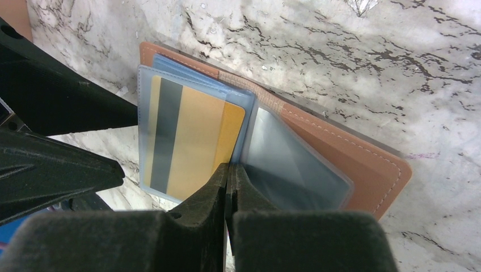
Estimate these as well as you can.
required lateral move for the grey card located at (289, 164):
Right.
